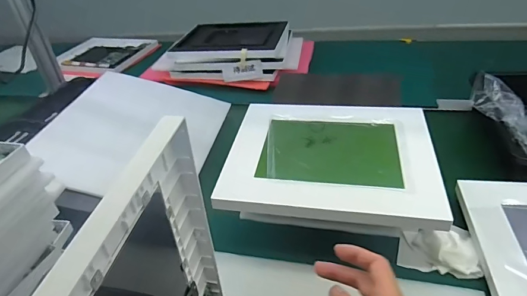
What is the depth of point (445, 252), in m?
0.513
